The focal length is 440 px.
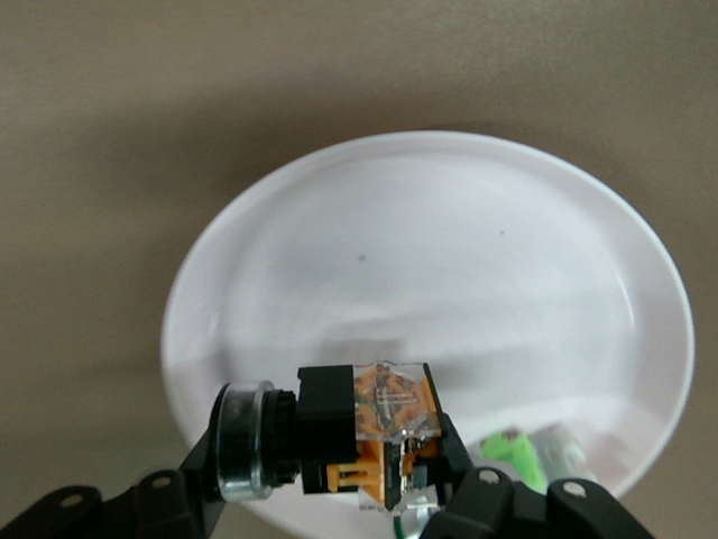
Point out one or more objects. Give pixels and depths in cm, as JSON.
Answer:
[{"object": "small green-and-white component", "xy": [526, 454], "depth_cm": 17.3}, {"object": "orange switch", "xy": [360, 434], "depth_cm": 11.7}, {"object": "white plate", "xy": [448, 292], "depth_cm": 16.0}]

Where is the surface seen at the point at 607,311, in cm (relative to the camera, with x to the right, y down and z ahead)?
(8.9, 1.5, 15.6)

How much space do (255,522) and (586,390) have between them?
176 mm

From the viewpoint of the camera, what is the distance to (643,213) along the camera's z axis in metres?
0.145

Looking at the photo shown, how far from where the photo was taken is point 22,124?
0.148 m

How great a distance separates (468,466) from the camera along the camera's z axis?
0.117 meters

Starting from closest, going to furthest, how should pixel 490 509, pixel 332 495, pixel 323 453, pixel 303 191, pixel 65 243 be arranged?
1. pixel 490 509
2. pixel 323 453
3. pixel 303 191
4. pixel 65 243
5. pixel 332 495

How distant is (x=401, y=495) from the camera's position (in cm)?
12.2

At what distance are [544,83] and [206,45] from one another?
105 mm

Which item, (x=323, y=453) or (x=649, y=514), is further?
(x=649, y=514)

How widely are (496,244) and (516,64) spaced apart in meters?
0.057

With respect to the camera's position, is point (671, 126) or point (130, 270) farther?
point (130, 270)

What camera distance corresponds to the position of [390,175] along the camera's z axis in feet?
0.462

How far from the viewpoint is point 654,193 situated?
14.2 cm

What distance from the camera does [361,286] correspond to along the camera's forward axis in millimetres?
161

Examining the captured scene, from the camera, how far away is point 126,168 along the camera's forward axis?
0.499ft

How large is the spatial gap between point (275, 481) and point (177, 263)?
0.089 metres

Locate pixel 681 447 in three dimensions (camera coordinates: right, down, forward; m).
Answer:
(0.138, 0.076, 0.185)
